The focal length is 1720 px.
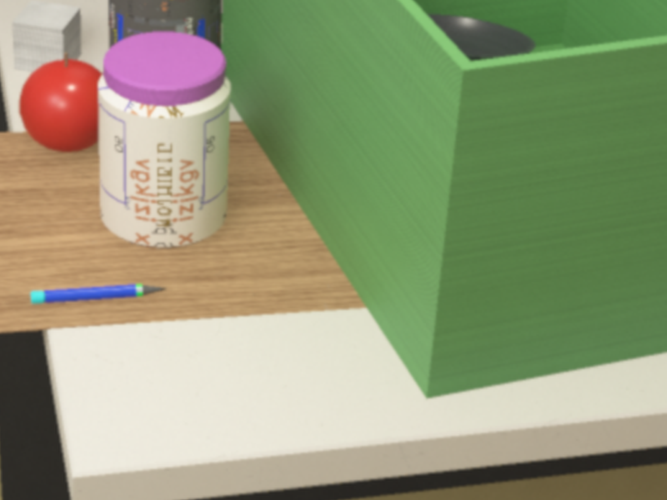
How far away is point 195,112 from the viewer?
1082 millimetres

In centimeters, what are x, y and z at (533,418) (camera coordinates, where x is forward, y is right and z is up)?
(101.6, 11.7, -9.9)

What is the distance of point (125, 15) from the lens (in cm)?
127.8

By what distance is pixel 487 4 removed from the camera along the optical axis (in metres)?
1.370

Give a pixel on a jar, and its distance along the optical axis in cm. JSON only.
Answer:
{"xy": [164, 140], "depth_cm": 108.5}

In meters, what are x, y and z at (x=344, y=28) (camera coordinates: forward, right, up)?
(1.056, 0.007, 0.136)

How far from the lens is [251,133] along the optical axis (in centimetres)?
127.2

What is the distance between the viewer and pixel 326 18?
1.083 metres

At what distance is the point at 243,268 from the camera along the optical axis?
1.126 m

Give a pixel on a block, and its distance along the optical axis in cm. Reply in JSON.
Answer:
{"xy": [46, 35], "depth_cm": 131.2}

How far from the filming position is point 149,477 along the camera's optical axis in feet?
3.161

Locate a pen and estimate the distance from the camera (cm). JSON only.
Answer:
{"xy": [92, 294], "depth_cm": 108.0}

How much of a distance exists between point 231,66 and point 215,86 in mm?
207

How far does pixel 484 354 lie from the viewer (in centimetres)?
102.2
